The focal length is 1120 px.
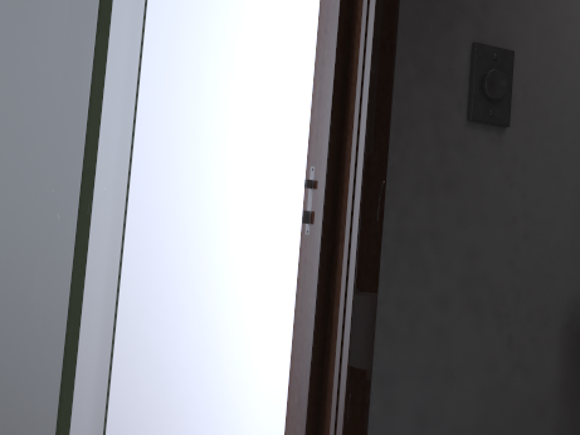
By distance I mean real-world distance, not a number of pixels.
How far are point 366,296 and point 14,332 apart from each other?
1.21 metres

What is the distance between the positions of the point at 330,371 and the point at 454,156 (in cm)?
50

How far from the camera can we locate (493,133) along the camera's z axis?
7.65ft

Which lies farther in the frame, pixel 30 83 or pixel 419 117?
pixel 419 117

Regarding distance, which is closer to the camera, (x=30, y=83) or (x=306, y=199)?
(x=30, y=83)

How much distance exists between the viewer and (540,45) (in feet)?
7.88

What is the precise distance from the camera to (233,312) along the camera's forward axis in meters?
3.82

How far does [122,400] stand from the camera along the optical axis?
361 centimetres

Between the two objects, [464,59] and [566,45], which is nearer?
[464,59]

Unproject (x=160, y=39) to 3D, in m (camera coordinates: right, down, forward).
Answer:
(-0.43, -0.59, 3.66)

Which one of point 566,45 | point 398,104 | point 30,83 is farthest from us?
point 566,45

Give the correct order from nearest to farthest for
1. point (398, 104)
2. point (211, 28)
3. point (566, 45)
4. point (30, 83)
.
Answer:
point (30, 83) < point (398, 104) < point (566, 45) < point (211, 28)

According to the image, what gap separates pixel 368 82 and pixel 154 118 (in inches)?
63.3

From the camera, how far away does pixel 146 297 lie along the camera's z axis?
3.65 metres

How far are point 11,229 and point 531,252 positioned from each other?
5.16 ft

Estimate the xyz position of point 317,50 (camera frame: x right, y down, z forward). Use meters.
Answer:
(0.06, -0.34, 2.29)

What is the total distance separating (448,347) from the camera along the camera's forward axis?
2270 mm

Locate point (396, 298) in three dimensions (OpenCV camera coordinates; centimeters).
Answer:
(21, 16, 220)

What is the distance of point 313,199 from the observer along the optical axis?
2228 mm

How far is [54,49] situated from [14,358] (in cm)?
29

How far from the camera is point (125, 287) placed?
3608 mm

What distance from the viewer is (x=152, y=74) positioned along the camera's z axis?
3.65 meters

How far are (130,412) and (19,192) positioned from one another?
2694 millimetres
